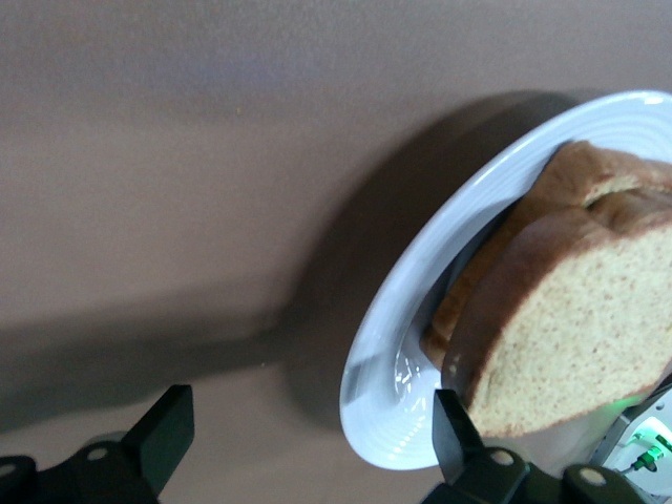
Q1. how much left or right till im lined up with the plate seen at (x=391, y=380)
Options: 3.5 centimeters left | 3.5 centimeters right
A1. 3.5 centimeters right

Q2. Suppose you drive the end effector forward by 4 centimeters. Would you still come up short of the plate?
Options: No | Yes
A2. No

